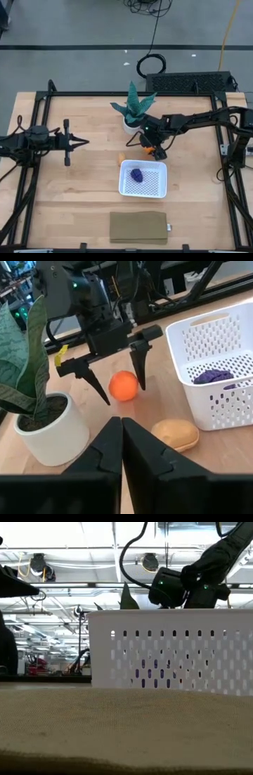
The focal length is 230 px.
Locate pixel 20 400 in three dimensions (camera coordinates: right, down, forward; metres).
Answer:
(-0.136, 0.017, 0.280)

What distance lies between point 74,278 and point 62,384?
29.7 cm

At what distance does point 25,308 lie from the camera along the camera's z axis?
427.8 cm

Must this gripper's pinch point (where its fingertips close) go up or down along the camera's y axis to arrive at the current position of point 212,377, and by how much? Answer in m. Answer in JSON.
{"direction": "up", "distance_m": 0.034}

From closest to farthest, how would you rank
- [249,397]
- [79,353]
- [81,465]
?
[81,465]
[249,397]
[79,353]

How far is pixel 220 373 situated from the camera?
13.06 inches

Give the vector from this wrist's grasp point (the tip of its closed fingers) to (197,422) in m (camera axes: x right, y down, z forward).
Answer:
(0.092, 0.026, 0.196)

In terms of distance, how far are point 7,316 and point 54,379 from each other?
267mm

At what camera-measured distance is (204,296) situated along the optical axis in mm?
652

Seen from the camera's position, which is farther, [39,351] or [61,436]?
[61,436]

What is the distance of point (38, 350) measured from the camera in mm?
268

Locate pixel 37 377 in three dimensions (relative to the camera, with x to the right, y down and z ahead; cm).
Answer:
(-11.5, -1.2, 28.4)

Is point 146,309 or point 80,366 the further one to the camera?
point 146,309

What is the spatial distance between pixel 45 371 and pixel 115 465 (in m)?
0.261

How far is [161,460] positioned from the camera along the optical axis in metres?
0.066

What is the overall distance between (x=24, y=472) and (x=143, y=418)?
0.208 metres

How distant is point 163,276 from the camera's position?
0.951 m

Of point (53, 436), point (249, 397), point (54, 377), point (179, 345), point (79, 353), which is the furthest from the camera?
point (79, 353)

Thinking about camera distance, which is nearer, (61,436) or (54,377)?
(61,436)

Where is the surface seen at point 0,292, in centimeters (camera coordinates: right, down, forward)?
(-219.8, -165.1, 374.2)

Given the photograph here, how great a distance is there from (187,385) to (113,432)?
0.196 meters

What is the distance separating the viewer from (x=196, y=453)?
290 mm

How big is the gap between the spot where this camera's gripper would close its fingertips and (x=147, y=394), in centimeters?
30.3

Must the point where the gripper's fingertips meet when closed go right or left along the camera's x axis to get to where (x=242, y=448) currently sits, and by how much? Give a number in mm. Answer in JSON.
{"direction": "right", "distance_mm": 136}

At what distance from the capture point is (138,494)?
7.8 cm

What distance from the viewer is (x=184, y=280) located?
956 millimetres

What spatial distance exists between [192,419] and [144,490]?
0.277 m
